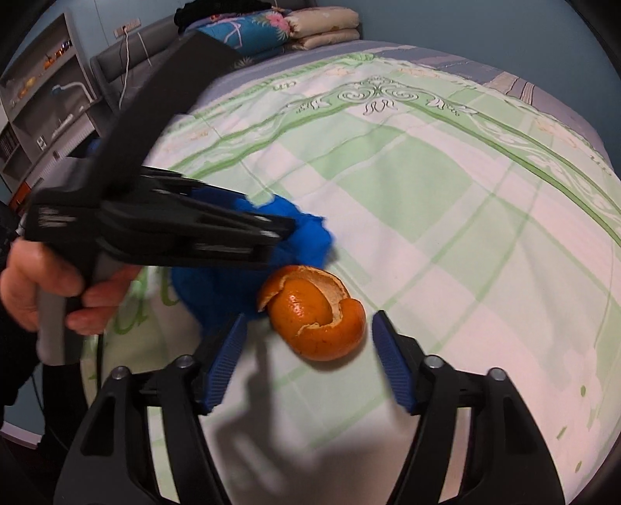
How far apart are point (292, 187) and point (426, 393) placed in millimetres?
205

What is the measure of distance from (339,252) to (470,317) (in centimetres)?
10.4

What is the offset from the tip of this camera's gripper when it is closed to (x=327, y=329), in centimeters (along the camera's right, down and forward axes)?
(0.7, 0.0, -2.1)

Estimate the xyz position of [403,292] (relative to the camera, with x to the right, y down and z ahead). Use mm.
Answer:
(61, 26, 146)

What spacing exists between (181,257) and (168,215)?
0.019 metres

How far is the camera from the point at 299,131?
29.5cm

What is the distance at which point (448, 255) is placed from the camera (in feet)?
0.505

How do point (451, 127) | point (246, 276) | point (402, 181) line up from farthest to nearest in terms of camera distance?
point (451, 127) > point (402, 181) > point (246, 276)

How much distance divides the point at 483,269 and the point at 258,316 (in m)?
0.162

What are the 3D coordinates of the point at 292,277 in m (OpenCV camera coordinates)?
(-0.010, 0.013, 0.129)

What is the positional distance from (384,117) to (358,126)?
45 millimetres

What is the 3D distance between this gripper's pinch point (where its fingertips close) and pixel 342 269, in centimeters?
4.8

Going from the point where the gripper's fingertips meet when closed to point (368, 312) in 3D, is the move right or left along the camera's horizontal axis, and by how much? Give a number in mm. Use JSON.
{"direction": "right", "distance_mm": 35}

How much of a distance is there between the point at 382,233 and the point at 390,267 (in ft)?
0.102

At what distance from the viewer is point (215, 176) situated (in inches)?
10.52

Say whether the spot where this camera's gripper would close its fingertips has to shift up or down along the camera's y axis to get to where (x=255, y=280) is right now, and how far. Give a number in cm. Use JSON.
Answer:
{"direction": "up", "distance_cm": 1.9}

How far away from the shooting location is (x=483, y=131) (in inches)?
9.36

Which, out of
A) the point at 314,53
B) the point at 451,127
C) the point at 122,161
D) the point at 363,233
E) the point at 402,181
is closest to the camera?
the point at 122,161

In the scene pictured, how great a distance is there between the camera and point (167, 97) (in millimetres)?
66

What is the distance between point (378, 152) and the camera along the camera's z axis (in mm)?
236

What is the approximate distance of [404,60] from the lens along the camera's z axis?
676mm

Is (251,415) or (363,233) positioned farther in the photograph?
(363,233)

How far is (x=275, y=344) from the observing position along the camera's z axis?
0.138 m

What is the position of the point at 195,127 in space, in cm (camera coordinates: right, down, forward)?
(-24.2, -26.2, 40.8)

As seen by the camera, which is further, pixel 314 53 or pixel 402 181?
pixel 314 53

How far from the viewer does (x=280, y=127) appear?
315 millimetres

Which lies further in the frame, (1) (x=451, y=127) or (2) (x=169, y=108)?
(1) (x=451, y=127)
